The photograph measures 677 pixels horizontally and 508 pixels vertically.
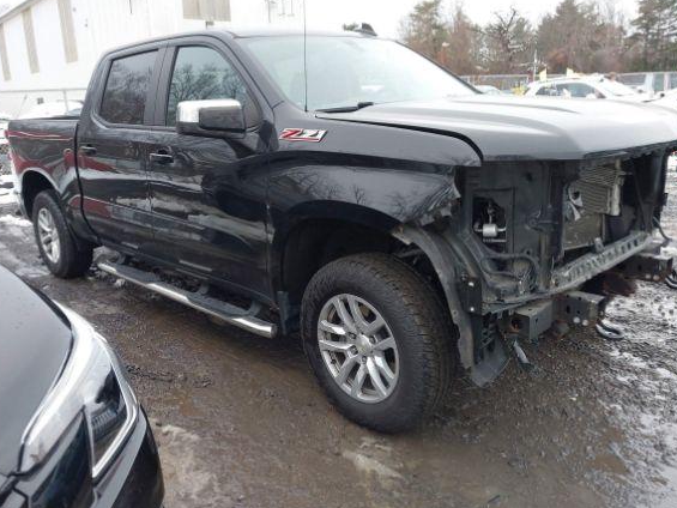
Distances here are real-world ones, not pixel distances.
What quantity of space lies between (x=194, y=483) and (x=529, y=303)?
1671mm

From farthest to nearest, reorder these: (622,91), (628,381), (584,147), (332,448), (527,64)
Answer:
(527,64) → (622,91) → (628,381) → (332,448) → (584,147)

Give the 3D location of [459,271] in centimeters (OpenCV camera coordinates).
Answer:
(51, 7, 256)

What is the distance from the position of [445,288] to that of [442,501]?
887 millimetres

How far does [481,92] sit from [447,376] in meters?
2.17

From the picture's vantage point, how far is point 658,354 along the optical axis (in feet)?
12.2

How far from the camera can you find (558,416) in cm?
313

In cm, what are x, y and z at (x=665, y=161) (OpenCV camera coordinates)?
(184, -52, 342)

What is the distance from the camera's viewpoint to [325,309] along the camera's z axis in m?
3.05

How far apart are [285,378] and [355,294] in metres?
0.96

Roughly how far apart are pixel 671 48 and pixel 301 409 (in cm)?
5304

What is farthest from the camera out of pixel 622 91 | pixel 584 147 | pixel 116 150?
pixel 622 91

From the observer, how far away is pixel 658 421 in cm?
306

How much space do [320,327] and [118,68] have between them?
8.84 feet

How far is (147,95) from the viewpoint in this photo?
4.00 metres

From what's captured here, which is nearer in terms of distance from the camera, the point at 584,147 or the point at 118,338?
the point at 584,147

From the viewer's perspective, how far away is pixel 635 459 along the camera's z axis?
2.79 metres

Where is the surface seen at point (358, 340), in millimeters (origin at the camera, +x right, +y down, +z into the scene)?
(99, 423, 2952)

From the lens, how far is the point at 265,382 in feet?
11.5

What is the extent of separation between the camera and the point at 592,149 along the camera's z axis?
7.77ft

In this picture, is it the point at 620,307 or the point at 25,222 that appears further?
the point at 25,222

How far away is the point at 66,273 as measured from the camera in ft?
18.0
